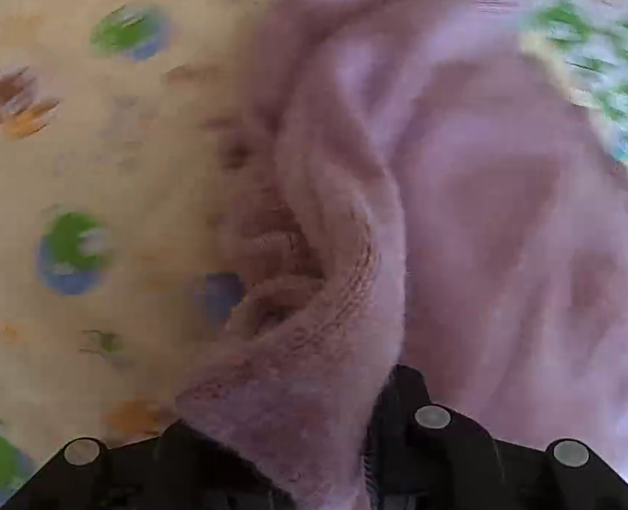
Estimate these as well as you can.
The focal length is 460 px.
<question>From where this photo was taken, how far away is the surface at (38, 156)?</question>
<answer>Approximately 12.6 centimetres</answer>
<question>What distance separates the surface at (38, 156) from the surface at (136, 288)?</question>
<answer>Approximately 5.5 centimetres</answer>
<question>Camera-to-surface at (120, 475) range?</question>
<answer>Approximately 7.2 centimetres</answer>
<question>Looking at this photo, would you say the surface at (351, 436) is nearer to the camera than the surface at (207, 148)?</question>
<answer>Yep</answer>
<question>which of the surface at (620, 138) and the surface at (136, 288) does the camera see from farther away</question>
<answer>The surface at (620, 138)</answer>
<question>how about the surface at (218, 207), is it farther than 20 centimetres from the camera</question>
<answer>Nope</answer>
